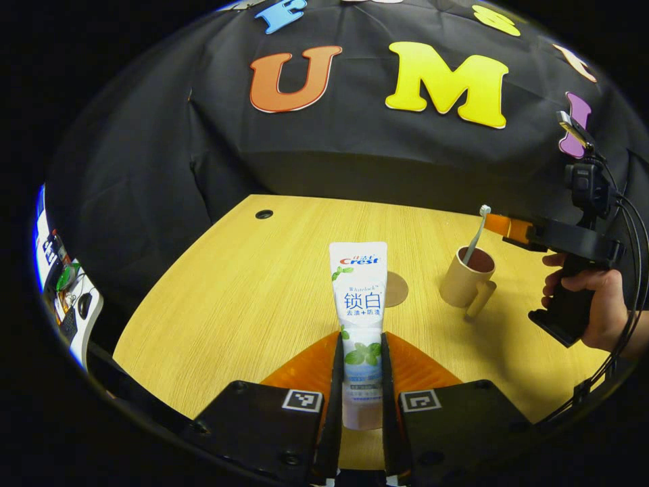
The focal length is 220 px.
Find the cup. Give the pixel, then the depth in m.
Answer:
[466, 277], 0.279 m

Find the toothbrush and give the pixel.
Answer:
(476,237)

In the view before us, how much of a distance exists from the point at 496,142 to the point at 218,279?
0.813m

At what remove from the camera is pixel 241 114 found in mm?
562

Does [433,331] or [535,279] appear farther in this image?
[535,279]

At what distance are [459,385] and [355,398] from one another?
7.5 cm

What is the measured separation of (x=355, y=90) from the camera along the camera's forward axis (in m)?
0.458

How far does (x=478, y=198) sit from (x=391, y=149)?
34.0cm

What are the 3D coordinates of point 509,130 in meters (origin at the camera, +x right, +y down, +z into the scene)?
(0.495, -0.380, 0.361)

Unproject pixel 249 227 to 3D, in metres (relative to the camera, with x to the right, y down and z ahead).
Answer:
(-0.209, -0.049, 0.569)

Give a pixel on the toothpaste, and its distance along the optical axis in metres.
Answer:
[359, 304], 0.124 metres

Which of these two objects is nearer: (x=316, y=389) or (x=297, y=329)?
(x=316, y=389)

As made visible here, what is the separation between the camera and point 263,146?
0.620 meters

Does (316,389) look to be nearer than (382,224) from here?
Yes

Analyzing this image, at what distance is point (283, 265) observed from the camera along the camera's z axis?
44.2cm

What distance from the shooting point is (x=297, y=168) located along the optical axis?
25.67 inches

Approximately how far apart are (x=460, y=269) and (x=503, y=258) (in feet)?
1.000

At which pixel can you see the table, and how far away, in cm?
[239,297], 37.1 cm

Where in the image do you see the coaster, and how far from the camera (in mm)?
[397,289], 367 mm

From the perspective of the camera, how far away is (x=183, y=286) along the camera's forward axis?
0.387 m

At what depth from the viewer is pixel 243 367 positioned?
0.840 ft

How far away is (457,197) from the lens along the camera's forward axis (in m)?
0.584
